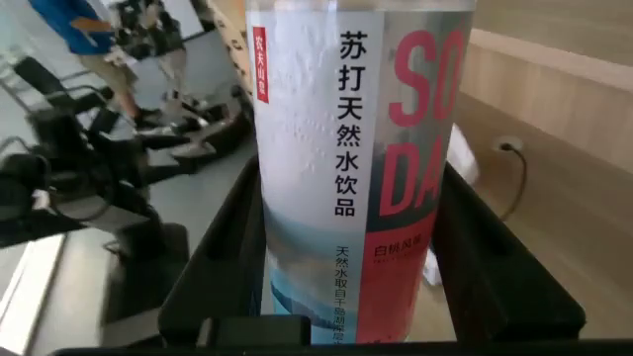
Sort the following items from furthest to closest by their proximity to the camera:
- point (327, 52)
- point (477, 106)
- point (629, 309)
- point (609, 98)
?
point (477, 106)
point (609, 98)
point (629, 309)
point (327, 52)

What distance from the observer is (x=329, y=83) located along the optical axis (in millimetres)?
67

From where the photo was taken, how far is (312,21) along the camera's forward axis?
0.062 m

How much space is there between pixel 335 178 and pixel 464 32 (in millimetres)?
44

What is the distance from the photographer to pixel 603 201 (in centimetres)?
52.6

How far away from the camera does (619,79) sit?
0.355m

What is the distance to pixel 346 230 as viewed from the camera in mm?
81

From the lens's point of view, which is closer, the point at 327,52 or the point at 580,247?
the point at 327,52

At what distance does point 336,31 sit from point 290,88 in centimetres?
1.6

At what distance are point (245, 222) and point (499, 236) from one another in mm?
66

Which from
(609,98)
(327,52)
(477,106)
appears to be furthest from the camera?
(477,106)

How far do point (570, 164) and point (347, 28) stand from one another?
2.346ft

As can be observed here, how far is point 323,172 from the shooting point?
0.075 m

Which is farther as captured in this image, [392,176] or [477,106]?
[477,106]

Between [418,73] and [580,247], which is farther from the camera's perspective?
[580,247]

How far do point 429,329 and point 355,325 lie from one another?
43.1 centimetres

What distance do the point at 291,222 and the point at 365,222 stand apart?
20mm

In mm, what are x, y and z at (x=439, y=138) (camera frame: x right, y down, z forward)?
(31, -9, 80)

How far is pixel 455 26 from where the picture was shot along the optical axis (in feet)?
0.222

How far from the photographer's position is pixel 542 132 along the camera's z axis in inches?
26.84

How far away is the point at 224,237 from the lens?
8.5 cm

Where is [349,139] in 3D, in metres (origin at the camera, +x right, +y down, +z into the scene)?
(0.008, -0.008, 0.071)

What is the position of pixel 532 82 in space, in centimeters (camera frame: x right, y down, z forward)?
(44.7, -19.4, 65.6)
